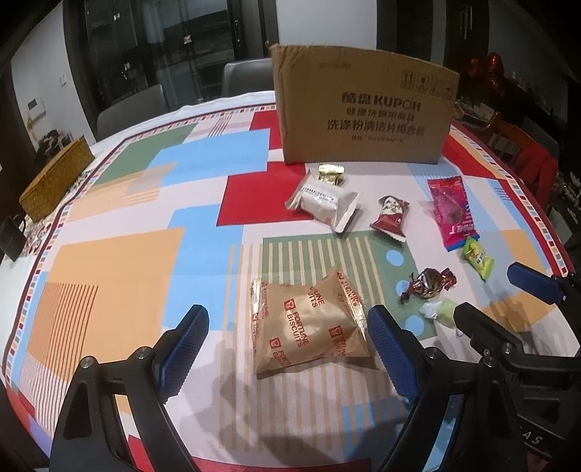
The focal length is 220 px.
the tan crinkly foil biscuit packet at (x=309, y=323) distance from viewpoint - 5 in
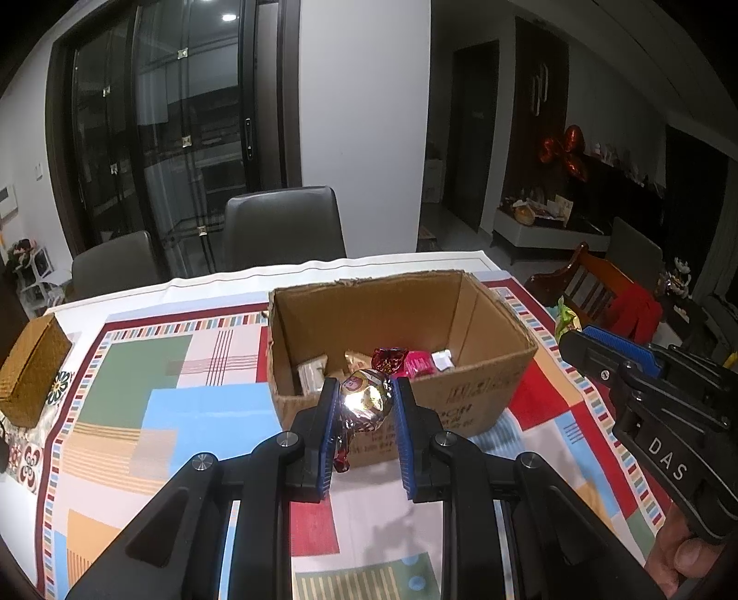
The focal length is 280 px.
the tablecloth at (x=152, y=416) distance from viewpoint - 12 in
